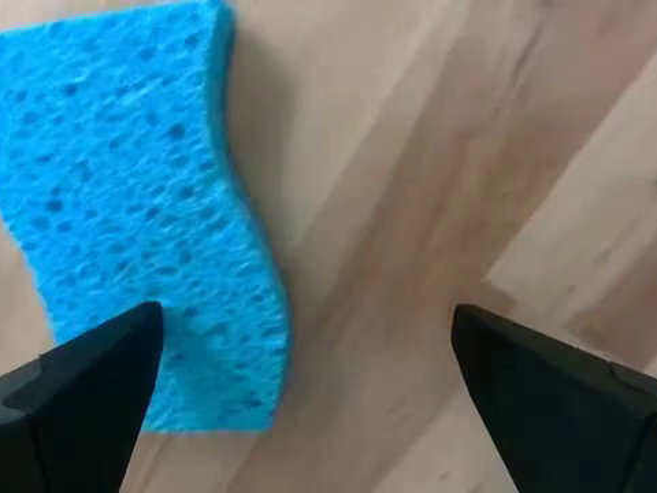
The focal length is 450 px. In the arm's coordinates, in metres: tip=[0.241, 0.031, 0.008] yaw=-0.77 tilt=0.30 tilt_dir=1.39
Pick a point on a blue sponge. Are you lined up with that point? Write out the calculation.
Blue sponge: at (118, 197)
Where the gripper would land: (319, 317)
Gap right in the image ~ -0.047 m
Gap up in the image ~ 0.033 m
Image right, in the arm's axes = (cos(yaw), sin(yaw)) = (cos(-0.77), sin(-0.77)) = (0.718, -0.696)
Image up, in the arm's axes = (-sin(yaw), cos(yaw)) = (0.696, 0.718)
Move = gap right * image right + gap up * image up = -0.047 * (0.718, -0.696) + 0.033 * (0.696, 0.718) = (-0.011, 0.056) m
Goal = tip + move = (0.241, 0.031) + (-0.011, 0.056) = (0.230, 0.087) m
Distance to move = sqrt((-0.011)**2 + 0.056**2) = 0.057 m
Lined up (within 0.02 m)? 0.057 >= 0.02, so no
